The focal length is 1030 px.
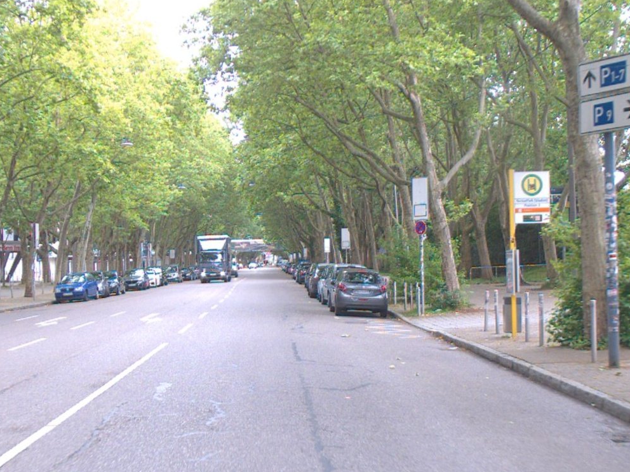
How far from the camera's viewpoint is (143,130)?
180 feet

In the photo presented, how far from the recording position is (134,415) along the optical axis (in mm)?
10731

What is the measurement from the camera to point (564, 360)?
53.1ft

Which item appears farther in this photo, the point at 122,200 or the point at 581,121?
the point at 122,200

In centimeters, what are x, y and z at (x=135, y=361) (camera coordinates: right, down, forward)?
(-299, 199, 1691)

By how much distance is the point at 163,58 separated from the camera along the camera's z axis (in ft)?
194

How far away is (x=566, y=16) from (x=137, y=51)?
44.4 m

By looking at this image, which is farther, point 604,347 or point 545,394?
point 604,347

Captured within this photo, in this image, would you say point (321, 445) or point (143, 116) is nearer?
point (321, 445)

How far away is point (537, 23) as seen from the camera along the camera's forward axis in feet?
58.6

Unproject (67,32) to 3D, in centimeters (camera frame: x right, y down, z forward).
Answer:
(-915, -716, 3759)

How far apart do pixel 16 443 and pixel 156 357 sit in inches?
336

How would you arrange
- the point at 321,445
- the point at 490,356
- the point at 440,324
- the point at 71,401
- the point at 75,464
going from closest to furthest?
the point at 75,464
the point at 321,445
the point at 71,401
the point at 490,356
the point at 440,324

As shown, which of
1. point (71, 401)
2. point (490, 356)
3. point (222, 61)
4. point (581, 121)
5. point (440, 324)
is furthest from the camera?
point (222, 61)

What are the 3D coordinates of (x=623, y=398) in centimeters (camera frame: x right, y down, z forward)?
(353, 178, 1195)

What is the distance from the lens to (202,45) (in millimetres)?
34412

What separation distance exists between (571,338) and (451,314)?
41.0ft

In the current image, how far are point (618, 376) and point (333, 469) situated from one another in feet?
23.8

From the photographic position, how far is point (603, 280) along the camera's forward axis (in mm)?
17430

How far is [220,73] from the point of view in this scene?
3617 cm

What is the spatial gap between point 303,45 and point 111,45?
26.8m

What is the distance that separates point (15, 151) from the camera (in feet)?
150

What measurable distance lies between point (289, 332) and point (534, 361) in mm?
8857
